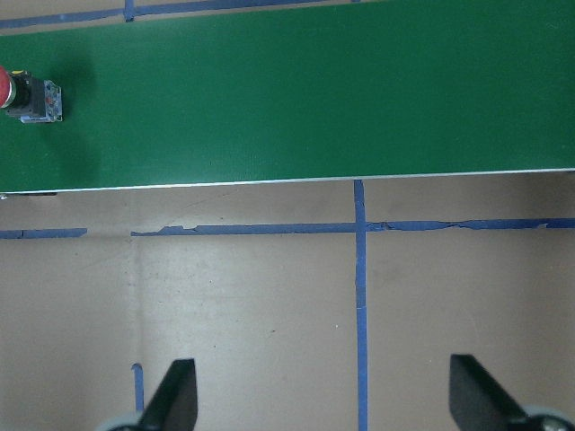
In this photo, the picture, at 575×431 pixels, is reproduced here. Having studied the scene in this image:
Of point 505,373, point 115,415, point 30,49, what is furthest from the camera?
point 115,415

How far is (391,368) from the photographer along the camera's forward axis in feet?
1.43

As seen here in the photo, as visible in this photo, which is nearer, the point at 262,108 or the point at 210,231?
the point at 262,108

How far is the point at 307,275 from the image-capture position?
44.2 cm

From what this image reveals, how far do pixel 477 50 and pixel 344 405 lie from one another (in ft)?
1.20

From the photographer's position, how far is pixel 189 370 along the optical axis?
136 millimetres

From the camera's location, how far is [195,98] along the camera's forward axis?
0.38m

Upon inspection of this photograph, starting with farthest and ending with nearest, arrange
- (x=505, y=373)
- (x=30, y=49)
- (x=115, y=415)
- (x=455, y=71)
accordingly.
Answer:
1. (x=115, y=415)
2. (x=505, y=373)
3. (x=30, y=49)
4. (x=455, y=71)

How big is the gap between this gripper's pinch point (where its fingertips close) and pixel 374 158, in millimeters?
232

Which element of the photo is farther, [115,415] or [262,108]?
[115,415]

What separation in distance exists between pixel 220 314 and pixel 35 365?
0.23 metres

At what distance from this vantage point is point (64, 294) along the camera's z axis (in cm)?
47.4

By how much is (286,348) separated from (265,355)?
0.078ft

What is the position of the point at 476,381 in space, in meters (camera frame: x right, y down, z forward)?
(0.056, 0.049, 0.124)

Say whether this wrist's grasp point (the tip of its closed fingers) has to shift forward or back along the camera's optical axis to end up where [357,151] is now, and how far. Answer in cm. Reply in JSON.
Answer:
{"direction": "forward", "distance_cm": 19.9}

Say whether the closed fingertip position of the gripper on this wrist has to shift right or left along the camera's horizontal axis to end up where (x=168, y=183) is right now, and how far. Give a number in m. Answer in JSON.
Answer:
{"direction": "left", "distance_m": 0.121}

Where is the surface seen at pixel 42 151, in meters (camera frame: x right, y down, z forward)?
(-0.231, -0.060, 0.391)

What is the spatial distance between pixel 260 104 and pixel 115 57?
0.465 feet

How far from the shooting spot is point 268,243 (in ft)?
1.46

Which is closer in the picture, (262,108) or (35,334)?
(262,108)

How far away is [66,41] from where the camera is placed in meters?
0.39

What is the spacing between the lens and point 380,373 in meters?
0.44

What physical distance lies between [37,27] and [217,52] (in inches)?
9.67

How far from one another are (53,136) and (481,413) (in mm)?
407

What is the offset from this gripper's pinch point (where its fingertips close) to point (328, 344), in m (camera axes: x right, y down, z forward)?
(0.030, 0.079, 0.283)

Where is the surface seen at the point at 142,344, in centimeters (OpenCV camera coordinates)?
(-16.4, 14.4, 46.6)

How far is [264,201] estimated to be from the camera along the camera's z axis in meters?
0.44
